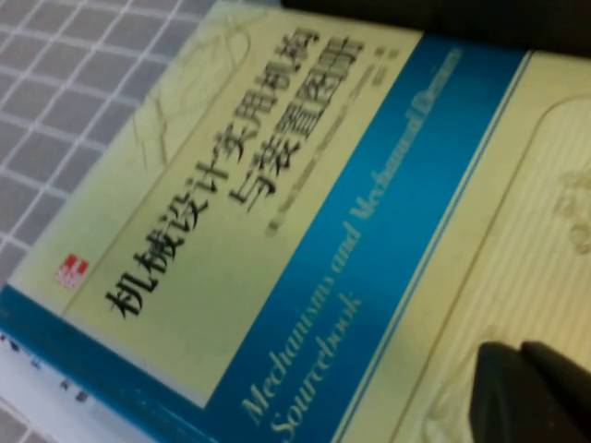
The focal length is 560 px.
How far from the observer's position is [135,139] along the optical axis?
254mm

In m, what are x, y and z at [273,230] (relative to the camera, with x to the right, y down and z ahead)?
(-0.008, -0.001, 0.210)

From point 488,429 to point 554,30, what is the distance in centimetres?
15.8

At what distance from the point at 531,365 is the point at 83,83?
33.1 centimetres

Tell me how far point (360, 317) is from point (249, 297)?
41mm

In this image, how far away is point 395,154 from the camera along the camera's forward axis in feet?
0.688

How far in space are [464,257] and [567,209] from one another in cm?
3.6

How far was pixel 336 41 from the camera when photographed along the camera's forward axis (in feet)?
0.803

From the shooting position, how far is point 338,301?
0.619 ft

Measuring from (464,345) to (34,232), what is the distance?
9.51 inches

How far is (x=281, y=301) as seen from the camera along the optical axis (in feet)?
0.640

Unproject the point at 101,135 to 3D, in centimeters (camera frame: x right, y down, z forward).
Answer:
(-11.4, -5.8, 33.2)

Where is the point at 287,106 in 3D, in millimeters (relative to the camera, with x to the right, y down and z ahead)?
(-3, -54, 236)

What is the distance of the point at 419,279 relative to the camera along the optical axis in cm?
18.4

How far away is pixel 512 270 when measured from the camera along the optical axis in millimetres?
177

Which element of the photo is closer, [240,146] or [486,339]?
[486,339]

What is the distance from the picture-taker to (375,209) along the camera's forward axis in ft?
0.661

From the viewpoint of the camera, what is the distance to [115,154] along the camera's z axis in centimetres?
25.3

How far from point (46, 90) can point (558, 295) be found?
0.326 meters
